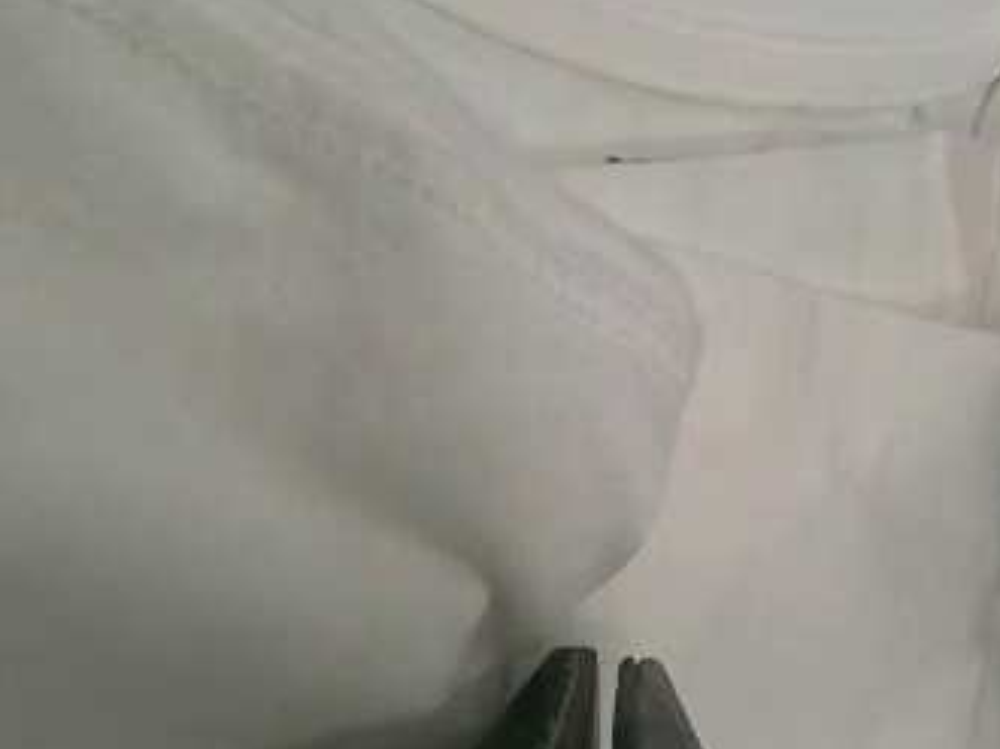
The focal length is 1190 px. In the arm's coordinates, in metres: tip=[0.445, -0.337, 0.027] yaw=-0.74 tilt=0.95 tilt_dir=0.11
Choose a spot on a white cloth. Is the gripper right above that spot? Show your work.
White cloth: at (189, 365)
Going straight down, the gripper lands at: (556, 655)
Offset right in the picture ≈ -0.046 m
Offset up in the picture ≈ 0.040 m
Picture right, in the arm's axes = (cos(yaw), sin(yaw)) = (cos(-0.74), sin(-0.74)) = (0.738, -0.674)
Picture up, in the arm's axes = (-sin(yaw), cos(yaw)) = (0.674, 0.738)
Move = offset right × picture right + offset up × picture up = -0.046 × (0.738, -0.674) + 0.040 × (0.674, 0.738) = (-0.007, 0.061) m
Target = tip + move = (0.445, -0.337) + (-0.007, 0.061) = (0.438, -0.276) m
Distance to move = √((-0.007)² + 0.061²) = 0.061 m
Lined up (within 0.02 m)? 0.061 ≥ 0.02, so no
